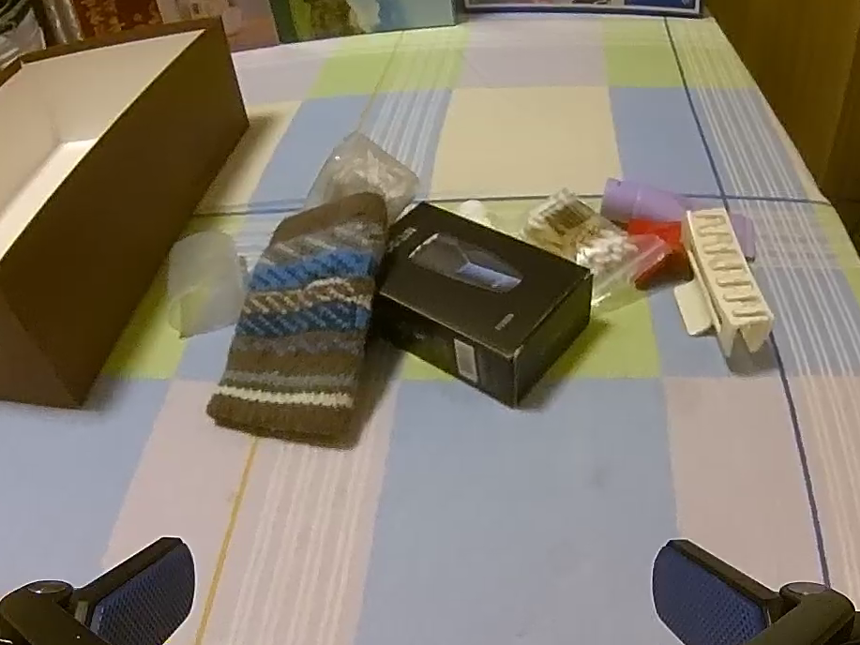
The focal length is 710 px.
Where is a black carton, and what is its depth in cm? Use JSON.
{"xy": [485, 306], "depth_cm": 37.0}
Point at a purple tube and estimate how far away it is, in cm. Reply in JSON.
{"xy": [626, 200], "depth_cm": 45.0}
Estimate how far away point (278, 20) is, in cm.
70.9
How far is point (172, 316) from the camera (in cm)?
45.5
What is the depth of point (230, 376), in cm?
39.0
